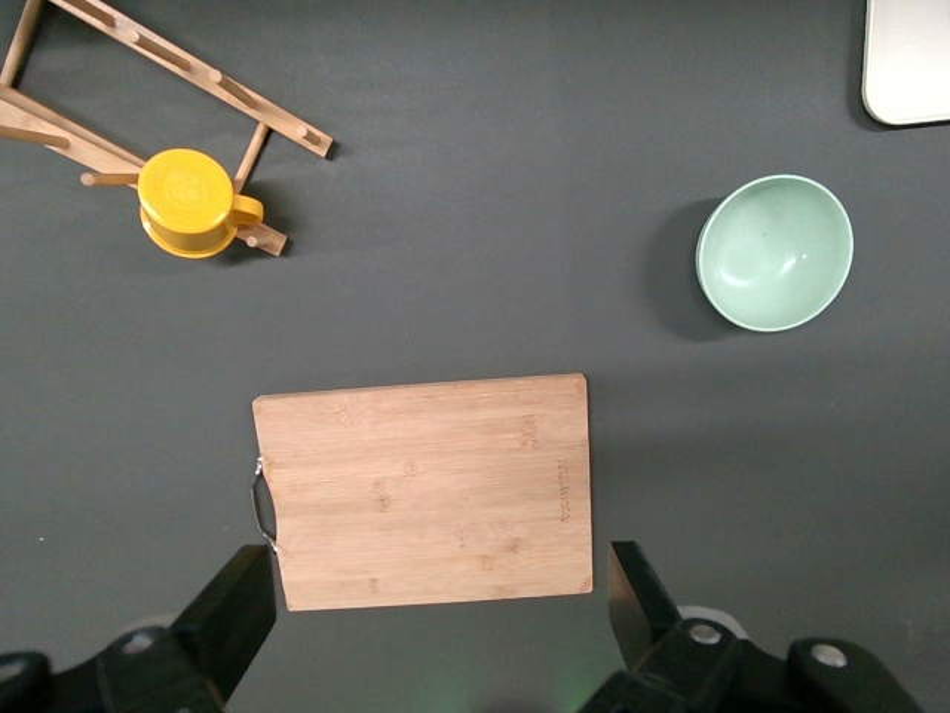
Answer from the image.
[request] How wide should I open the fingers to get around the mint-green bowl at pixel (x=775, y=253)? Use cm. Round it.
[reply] Approximately 13 centimeters.
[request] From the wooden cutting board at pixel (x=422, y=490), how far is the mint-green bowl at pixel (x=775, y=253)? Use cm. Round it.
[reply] My estimate is 41 centimeters.
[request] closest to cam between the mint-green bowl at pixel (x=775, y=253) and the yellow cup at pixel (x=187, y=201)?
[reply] Looks like the yellow cup.
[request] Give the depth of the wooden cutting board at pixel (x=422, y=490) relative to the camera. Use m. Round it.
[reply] It's about 0.59 meters away.
